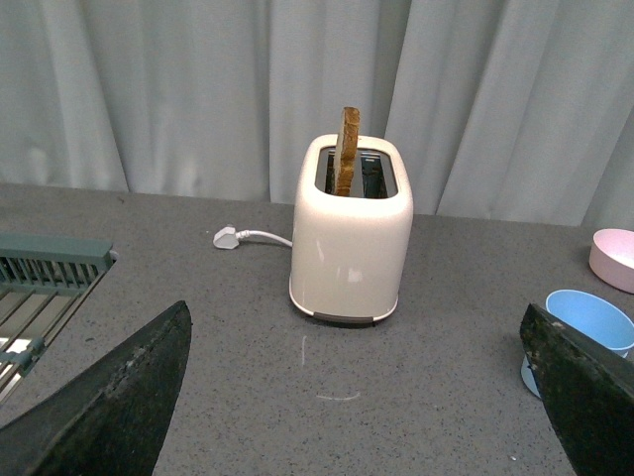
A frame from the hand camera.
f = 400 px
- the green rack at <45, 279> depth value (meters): 0.606
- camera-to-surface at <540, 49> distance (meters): 0.556
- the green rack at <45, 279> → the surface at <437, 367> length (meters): 0.586
